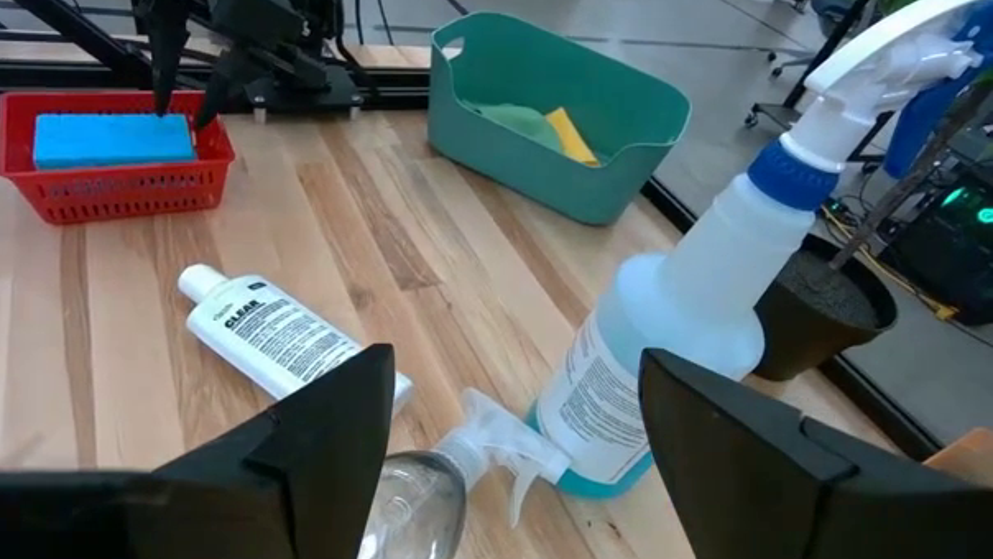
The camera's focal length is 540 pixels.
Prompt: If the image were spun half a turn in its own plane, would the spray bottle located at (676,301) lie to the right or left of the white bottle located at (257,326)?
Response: Left.

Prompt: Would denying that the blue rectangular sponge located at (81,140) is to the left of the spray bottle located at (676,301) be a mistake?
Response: Yes.

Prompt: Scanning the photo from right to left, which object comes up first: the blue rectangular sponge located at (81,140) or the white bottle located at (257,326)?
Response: The white bottle.

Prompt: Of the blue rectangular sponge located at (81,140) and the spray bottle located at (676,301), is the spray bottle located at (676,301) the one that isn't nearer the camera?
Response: No.

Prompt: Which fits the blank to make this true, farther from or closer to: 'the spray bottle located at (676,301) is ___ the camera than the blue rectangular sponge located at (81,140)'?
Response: Closer to.

